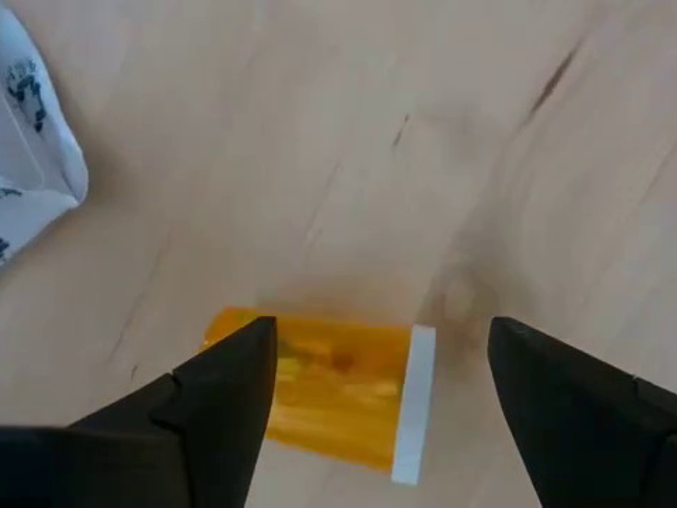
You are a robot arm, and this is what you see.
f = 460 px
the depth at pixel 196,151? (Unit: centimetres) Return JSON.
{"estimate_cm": 16.8}
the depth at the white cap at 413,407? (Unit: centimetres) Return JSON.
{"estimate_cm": 12.6}
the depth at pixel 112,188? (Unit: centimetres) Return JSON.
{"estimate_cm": 17.1}
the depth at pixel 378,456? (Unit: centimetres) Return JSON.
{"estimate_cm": 12.8}
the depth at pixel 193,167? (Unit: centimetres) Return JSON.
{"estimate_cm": 16.8}
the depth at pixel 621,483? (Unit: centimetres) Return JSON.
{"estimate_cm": 6.2}
